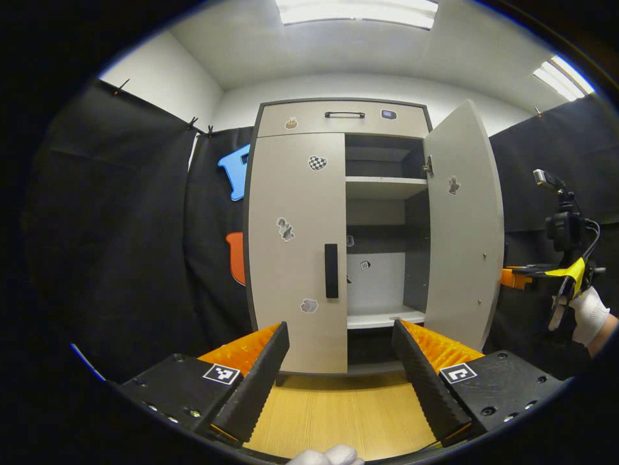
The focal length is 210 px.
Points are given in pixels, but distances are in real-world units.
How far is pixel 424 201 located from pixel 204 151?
115.5 cm

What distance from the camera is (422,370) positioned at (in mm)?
70

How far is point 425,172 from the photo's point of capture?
1.642ft

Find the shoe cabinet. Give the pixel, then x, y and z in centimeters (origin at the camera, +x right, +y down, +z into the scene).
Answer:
[334,123], at (5.8, -34.4, 50.0)

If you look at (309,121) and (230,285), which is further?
(230,285)

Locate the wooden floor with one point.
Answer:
[341, 413]

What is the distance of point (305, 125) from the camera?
1.661ft

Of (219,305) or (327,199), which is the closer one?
(327,199)

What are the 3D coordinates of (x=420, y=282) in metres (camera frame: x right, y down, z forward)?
(0.352, 0.186, 0.579)

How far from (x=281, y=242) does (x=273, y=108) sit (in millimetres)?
459

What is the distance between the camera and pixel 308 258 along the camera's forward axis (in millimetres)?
493

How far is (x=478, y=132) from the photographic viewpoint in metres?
0.238

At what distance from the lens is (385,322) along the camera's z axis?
49.6 cm

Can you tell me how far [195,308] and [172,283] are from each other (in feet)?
0.713

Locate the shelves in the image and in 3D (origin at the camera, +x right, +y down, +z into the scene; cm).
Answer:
[383,187], at (21.3, -15.1, 56.3)

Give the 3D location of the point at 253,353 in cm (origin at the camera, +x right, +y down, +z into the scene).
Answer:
(-3.7, 8.0, 10.0)

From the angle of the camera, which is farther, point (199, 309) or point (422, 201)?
point (199, 309)

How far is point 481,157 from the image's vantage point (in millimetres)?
247

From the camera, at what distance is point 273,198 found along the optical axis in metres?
0.501

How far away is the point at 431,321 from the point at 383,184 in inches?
17.85
